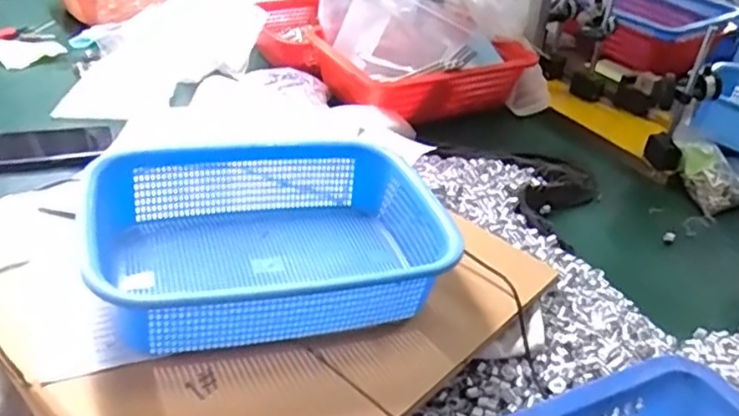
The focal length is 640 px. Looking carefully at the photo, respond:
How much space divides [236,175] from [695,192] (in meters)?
0.600

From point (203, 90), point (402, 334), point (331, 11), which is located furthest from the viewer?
point (331, 11)

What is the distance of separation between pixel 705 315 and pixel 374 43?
0.547m

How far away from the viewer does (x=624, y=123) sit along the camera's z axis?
102.0 cm

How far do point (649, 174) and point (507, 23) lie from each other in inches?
12.91

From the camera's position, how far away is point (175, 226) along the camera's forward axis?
59.3 centimetres

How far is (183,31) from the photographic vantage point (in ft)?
3.884

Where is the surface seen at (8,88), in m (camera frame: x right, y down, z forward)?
(-0.556, -0.184, 0.989)

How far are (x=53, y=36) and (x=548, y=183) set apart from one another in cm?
86.7

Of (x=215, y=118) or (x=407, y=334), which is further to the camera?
(x=215, y=118)

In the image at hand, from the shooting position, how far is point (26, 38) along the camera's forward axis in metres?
1.084

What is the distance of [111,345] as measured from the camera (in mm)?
471

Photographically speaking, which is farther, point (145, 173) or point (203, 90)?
point (203, 90)

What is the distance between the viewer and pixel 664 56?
1.074 meters

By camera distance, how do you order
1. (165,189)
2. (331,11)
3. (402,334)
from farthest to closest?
(331,11) → (165,189) → (402,334)

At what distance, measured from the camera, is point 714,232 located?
2.608 ft

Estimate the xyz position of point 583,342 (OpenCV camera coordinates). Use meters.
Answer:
(0.193, 0.122, 0.580)

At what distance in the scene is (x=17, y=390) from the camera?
1.456ft

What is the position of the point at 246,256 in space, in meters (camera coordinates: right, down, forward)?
(-0.110, 0.044, 0.572)

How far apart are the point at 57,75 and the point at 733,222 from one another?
1.005 meters

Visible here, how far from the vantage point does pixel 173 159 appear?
0.583 m

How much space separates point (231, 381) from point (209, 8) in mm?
858

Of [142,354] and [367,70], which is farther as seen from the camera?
[367,70]
